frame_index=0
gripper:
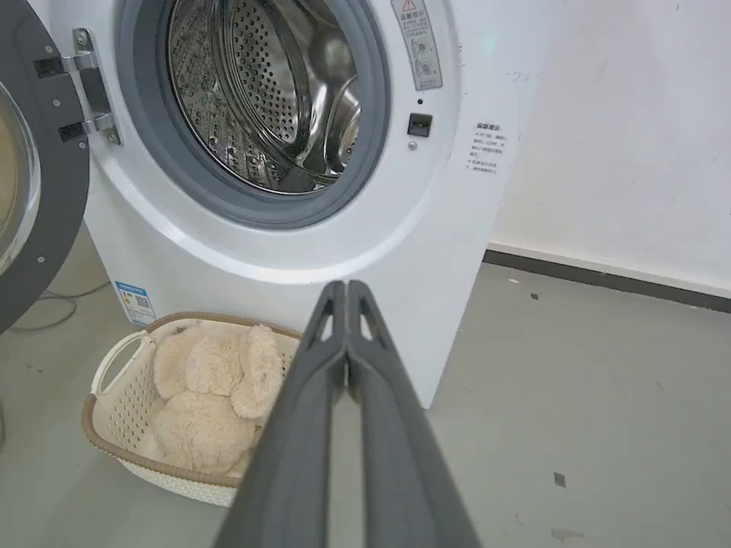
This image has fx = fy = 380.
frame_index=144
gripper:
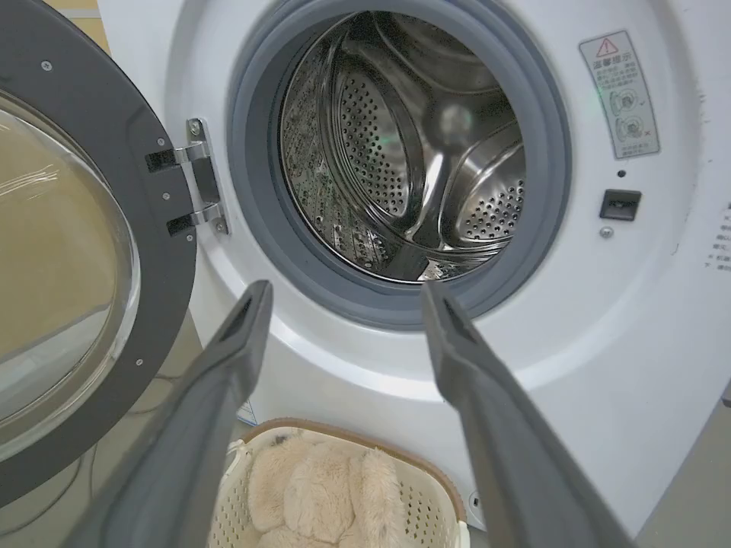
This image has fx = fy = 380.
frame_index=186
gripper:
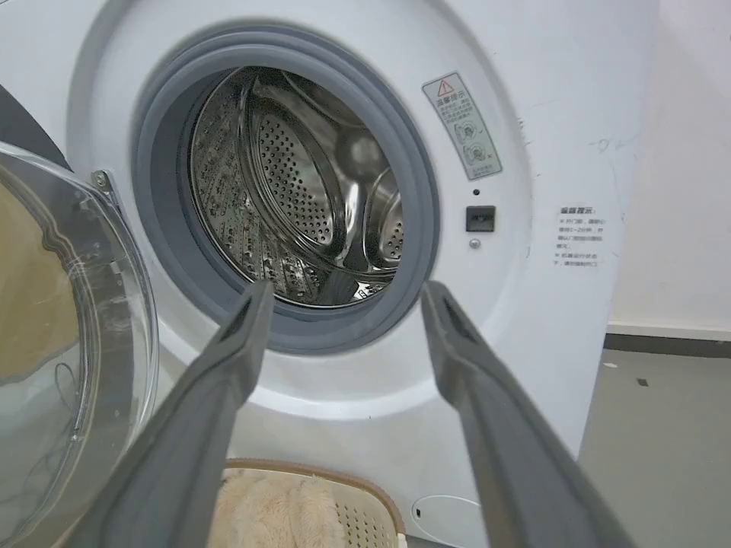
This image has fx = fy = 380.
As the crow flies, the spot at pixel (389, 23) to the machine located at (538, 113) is 12.4cm.
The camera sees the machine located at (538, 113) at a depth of 25.4cm.
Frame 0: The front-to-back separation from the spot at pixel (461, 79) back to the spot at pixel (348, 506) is 19.6cm.
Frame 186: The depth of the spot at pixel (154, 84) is 33.5cm.
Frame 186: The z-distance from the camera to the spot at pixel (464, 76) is 27.1cm.
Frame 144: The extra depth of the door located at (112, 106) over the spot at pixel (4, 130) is 6.2cm.
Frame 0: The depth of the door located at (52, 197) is 43.4cm.
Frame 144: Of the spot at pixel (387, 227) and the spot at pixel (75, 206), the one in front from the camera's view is the spot at pixel (75, 206).
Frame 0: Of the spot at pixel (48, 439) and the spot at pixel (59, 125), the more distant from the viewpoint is the spot at pixel (48, 439).
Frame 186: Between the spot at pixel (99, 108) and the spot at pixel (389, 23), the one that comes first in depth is the spot at pixel (389, 23).
